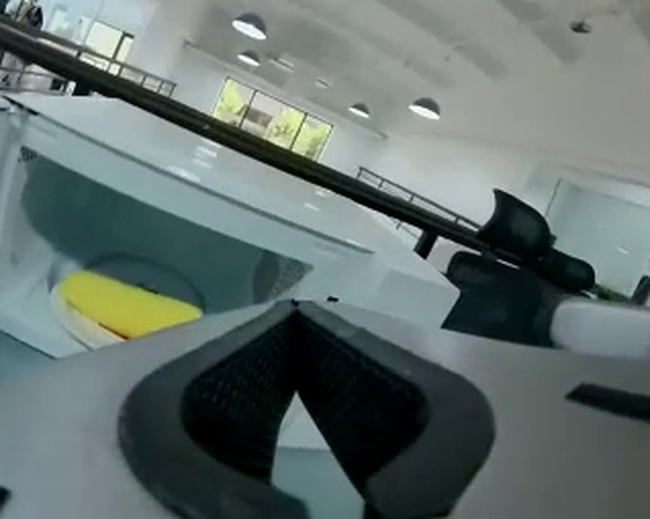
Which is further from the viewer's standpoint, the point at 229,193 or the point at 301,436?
the point at 301,436

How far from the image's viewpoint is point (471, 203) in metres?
5.323

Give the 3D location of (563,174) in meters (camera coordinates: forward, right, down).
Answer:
(5.025, 4.541, -1.286)

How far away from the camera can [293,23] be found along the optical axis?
4.208 meters

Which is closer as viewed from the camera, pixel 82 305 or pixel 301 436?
pixel 82 305

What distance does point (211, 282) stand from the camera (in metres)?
0.460

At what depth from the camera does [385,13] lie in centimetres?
389.6

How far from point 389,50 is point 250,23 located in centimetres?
262.3

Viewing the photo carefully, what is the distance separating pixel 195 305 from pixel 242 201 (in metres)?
0.233

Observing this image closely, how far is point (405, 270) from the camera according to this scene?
11.26 inches

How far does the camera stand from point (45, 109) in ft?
0.561

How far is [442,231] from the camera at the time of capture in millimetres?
1176

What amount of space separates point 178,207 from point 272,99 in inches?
224.30

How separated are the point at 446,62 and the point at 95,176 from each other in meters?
5.819

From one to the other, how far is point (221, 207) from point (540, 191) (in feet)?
21.413

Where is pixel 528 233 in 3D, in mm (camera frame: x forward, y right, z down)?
(945, 664, -48)

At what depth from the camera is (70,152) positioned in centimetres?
18.6

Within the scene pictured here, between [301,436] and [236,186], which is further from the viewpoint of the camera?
[301,436]

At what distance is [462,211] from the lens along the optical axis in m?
5.342

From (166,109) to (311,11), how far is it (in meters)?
5.019

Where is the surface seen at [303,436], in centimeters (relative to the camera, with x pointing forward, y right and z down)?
(34.1, -2.0, 19.5)
